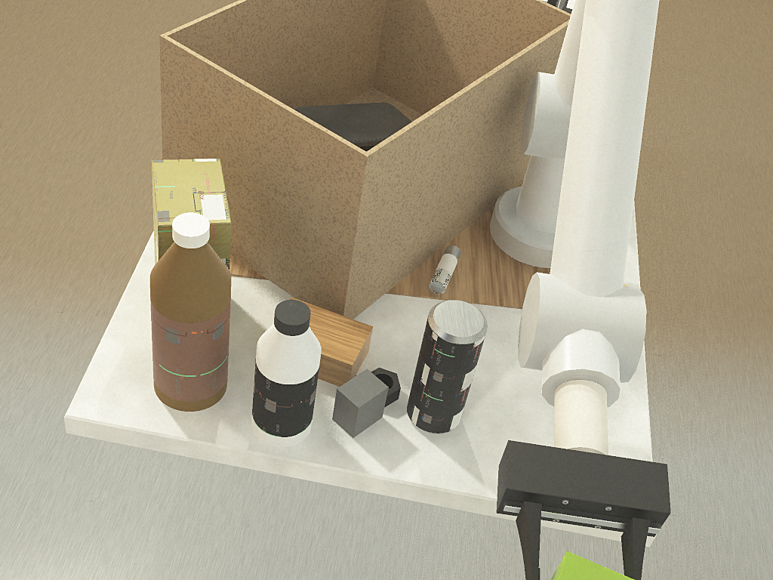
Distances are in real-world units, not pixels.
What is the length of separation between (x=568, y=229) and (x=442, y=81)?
44.6 centimetres

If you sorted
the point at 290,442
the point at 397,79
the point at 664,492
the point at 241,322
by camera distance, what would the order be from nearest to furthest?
the point at 664,492, the point at 290,442, the point at 241,322, the point at 397,79

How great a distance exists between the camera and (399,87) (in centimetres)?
133.4

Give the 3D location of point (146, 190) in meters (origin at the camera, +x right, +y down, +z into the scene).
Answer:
(-0.614, -0.254, 2.577)

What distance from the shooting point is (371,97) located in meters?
1.346

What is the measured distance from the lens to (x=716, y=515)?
208.5 centimetres

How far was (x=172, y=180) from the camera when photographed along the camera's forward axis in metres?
0.913

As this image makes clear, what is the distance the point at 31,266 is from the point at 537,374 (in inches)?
64.10

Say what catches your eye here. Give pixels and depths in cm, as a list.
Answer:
- phone [358,121]: 116.9 cm
- bottle [286,377]: 85.6 cm

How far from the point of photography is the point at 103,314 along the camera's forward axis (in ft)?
7.396

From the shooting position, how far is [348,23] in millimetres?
1232

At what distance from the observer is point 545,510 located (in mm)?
791

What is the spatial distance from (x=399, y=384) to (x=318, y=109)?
1.174 ft

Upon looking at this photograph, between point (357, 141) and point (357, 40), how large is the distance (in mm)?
205

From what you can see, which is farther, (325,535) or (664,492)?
(325,535)

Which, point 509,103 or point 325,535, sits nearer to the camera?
point 509,103

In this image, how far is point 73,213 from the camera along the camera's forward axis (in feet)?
8.135

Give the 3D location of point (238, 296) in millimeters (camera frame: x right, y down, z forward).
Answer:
(-155, 7, 1054)
